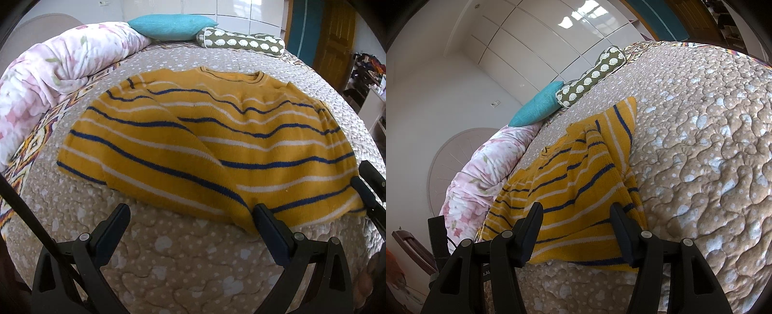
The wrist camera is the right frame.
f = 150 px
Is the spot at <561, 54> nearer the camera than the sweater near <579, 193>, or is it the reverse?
The sweater near <579, 193>
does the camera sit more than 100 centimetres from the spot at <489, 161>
No
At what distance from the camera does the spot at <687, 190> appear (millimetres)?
91 millimetres
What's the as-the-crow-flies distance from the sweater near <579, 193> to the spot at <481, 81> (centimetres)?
266.1 centimetres
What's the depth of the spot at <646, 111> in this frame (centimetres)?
20.2 centimetres
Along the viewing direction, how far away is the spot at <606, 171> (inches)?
5.5 inches
